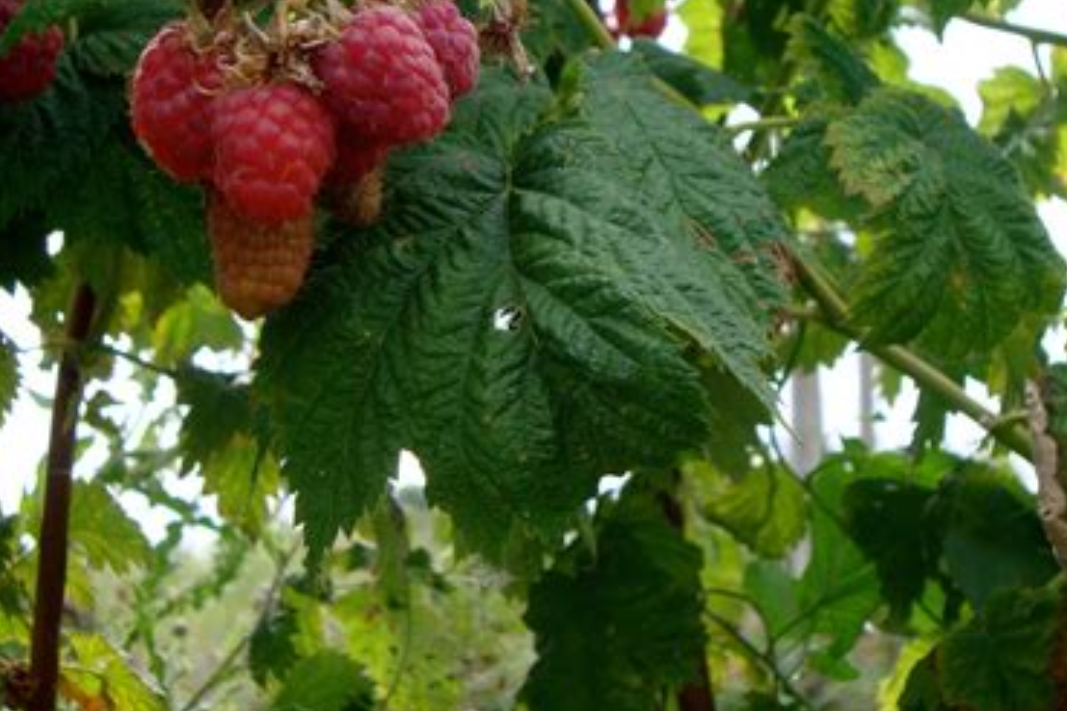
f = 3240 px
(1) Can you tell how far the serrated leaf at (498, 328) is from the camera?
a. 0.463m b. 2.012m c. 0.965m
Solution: a.
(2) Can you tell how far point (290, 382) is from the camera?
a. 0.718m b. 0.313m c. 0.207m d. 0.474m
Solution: d.
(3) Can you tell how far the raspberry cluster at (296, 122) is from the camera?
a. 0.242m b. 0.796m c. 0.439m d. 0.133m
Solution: c.
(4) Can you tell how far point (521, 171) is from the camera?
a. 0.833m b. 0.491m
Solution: b.
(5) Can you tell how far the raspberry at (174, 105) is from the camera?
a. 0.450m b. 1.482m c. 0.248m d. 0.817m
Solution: a.
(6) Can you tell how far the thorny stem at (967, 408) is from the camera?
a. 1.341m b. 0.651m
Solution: b.
